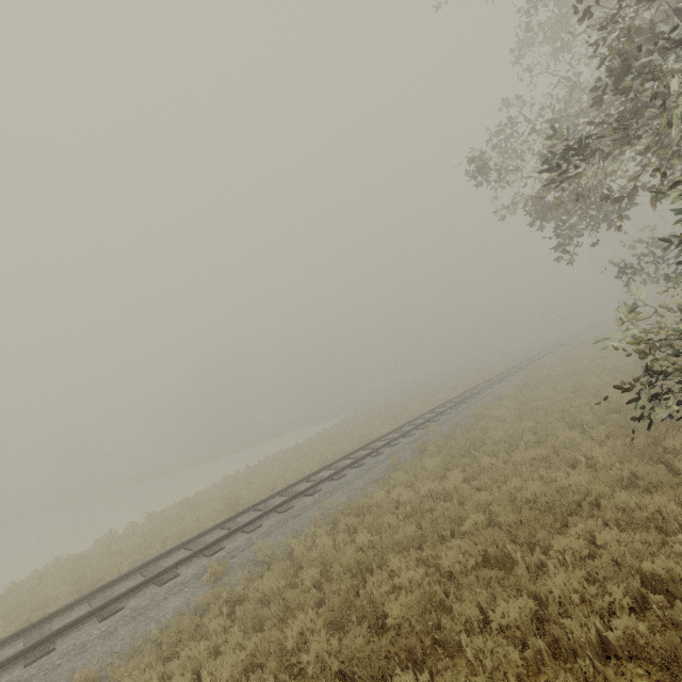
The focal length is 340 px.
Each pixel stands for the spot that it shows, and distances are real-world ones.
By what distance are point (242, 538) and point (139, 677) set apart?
14.9 feet

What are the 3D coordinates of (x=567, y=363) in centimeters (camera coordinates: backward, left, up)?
(-2389, -1586, -161)

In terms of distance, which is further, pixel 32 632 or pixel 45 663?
pixel 32 632

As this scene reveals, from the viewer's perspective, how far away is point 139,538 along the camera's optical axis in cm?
1465

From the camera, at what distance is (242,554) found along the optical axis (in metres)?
9.05

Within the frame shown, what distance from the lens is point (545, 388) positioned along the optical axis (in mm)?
18062

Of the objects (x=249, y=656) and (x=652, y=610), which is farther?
(x=249, y=656)

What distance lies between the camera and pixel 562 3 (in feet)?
39.3

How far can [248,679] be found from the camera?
17.7ft

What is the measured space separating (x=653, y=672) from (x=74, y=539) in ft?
110

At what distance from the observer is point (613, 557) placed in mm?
5051

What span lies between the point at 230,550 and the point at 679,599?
30.0ft

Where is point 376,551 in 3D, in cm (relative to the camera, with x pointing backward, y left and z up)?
(-723, -76, -446)

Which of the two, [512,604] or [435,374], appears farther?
[435,374]

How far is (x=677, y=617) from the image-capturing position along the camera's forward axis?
3975 mm

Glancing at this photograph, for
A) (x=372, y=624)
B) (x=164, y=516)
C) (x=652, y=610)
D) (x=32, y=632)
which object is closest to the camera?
(x=652, y=610)

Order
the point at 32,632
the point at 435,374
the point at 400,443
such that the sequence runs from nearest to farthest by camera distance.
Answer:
the point at 32,632
the point at 400,443
the point at 435,374

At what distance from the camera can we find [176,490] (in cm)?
3294

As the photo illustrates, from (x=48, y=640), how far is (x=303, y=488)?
25.0 feet

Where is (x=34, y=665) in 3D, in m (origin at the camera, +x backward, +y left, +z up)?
(-6.57, 5.91, -6.26)
